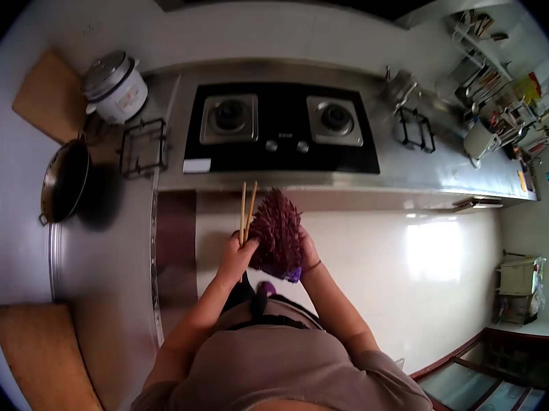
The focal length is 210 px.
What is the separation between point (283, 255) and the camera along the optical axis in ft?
1.43

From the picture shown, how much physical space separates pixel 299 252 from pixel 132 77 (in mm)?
876

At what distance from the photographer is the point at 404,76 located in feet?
2.25

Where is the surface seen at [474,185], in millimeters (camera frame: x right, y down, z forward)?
(1173, -135, 812)

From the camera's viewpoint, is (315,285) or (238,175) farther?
(238,175)

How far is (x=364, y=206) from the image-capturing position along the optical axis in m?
1.52

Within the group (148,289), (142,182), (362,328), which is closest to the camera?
(362,328)

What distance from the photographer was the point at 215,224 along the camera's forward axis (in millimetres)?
1277

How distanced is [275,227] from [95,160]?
782mm

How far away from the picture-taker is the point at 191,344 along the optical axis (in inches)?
11.38

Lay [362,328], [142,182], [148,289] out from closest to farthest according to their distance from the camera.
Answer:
[362,328] → [148,289] → [142,182]

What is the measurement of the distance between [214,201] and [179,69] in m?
0.81

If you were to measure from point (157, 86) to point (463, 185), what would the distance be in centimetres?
163.8

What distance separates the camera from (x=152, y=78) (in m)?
0.79

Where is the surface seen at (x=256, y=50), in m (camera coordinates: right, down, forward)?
(-0.164, -1.399, 1.521)

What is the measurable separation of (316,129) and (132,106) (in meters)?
0.76

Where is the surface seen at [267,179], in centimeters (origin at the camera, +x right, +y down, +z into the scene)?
(-2.2, -8.9, 71.1)

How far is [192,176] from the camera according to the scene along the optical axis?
0.68m

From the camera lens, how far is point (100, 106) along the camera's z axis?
54.7cm

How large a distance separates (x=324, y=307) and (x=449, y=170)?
0.95 m

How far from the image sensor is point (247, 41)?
1.49 m

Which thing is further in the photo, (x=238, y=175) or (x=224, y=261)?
(x=238, y=175)

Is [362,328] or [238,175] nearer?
[362,328]
